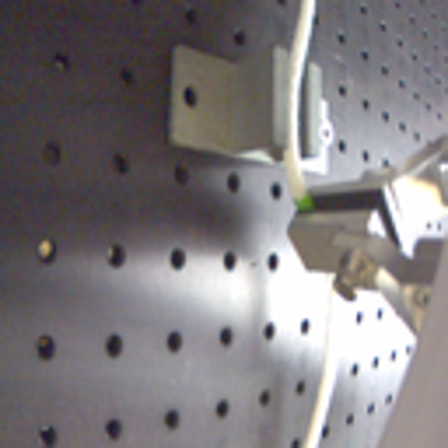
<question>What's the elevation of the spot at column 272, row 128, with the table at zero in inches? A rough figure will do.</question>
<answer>1 inch</answer>
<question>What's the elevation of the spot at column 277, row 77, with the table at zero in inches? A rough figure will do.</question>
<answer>1 inch</answer>
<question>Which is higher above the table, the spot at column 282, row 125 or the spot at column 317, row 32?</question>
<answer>The spot at column 282, row 125</answer>
